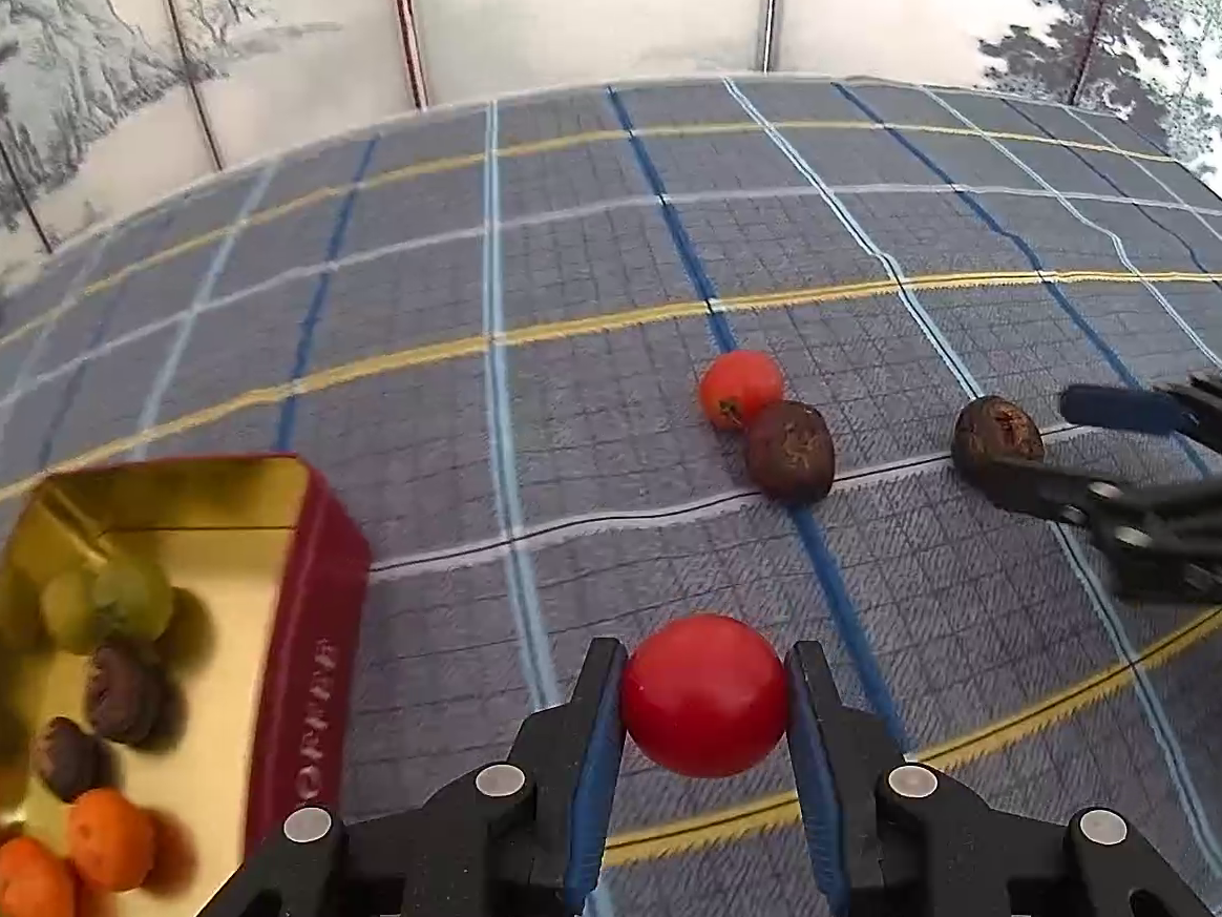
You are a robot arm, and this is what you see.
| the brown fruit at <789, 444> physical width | 0.032 m |
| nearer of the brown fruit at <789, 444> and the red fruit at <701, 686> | the red fruit |
